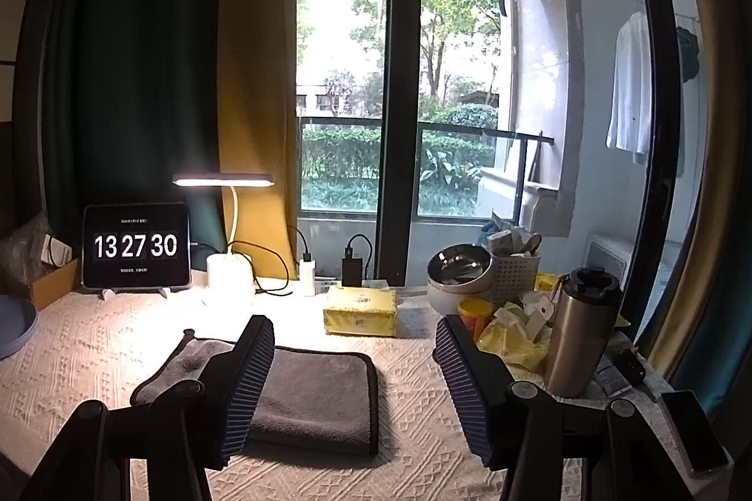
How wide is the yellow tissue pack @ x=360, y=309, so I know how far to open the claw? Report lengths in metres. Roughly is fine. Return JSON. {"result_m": 0.12}
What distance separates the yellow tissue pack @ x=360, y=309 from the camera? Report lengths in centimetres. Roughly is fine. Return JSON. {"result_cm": 55}
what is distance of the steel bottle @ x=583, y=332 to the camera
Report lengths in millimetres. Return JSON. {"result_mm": 351}
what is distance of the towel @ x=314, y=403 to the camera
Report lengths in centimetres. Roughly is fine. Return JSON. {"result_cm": 39}
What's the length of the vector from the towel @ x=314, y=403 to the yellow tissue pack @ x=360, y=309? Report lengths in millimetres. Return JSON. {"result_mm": 191}
